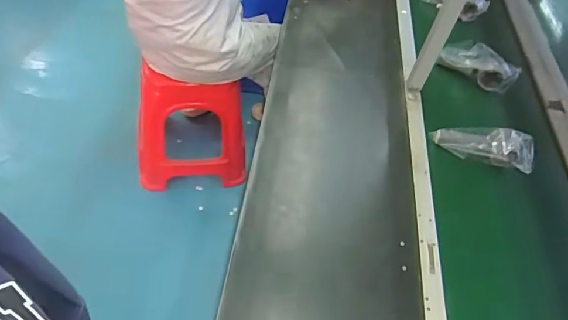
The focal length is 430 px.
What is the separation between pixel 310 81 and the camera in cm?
96.1

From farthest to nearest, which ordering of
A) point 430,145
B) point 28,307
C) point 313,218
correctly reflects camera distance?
1. point 430,145
2. point 313,218
3. point 28,307

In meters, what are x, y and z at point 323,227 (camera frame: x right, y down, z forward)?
(0.068, 0.115, 0.730)

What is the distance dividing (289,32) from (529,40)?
0.579 meters

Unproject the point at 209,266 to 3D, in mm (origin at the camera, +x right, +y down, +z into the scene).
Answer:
(-254, 364, 1458)

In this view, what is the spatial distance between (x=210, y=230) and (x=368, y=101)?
2.592ft

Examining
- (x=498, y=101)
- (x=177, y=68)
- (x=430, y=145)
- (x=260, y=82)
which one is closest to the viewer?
(x=430, y=145)

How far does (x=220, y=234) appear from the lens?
4.861 ft

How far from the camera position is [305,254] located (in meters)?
0.687

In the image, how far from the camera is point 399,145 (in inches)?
34.88

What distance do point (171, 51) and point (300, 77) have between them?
0.385 m

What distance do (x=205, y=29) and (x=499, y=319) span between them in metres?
0.945

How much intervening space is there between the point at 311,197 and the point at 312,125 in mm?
159

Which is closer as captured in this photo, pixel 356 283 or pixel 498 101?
pixel 356 283

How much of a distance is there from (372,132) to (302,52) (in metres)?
0.282

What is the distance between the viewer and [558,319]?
865 mm

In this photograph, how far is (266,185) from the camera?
2.447 feet

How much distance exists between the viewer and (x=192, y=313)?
141.4 cm

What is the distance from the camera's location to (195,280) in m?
1.454

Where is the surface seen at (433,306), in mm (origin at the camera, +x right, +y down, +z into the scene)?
(226, 222, 644)

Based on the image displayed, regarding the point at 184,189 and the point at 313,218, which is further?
the point at 184,189

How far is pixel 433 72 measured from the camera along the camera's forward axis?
1022mm

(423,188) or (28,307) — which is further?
(423,188)
